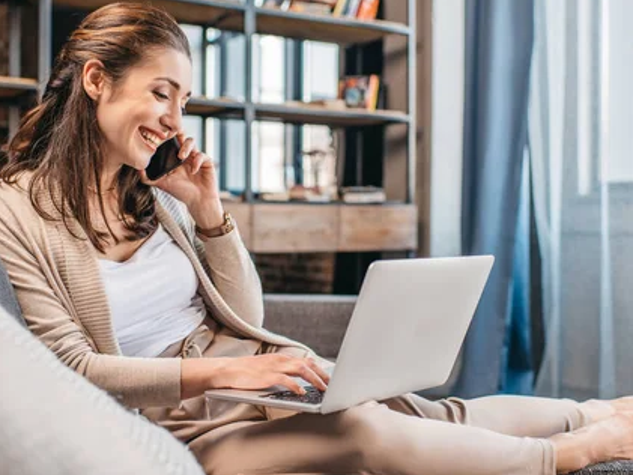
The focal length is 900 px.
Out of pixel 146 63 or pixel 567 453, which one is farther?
pixel 146 63

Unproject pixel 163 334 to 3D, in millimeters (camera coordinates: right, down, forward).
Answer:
(-272, 172, 1582)

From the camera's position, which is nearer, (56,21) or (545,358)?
(545,358)

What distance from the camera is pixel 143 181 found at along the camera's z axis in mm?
1714

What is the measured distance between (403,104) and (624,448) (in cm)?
273

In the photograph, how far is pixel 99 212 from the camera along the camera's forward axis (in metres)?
1.61

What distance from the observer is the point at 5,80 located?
3.17 metres

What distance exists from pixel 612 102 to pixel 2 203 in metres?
2.45

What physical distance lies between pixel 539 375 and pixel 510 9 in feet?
4.79

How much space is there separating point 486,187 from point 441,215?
0.44m

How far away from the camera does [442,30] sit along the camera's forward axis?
4075 mm

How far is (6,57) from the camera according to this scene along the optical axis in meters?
5.99

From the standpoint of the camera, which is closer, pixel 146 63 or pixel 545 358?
pixel 146 63

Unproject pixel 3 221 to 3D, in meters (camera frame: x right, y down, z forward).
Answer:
(-0.50, -0.03, 1.41)

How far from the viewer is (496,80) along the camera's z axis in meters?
3.66

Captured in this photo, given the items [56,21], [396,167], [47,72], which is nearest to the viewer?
[47,72]

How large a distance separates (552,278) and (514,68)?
0.86 metres

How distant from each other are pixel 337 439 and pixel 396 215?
262 cm

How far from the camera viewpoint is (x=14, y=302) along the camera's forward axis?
49.6 inches

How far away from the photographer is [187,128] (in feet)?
16.2

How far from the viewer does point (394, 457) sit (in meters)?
1.24

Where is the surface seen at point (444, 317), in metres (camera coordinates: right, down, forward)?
(0.20, 0.12, 1.38)

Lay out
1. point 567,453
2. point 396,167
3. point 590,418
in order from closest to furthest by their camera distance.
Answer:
1. point 567,453
2. point 590,418
3. point 396,167
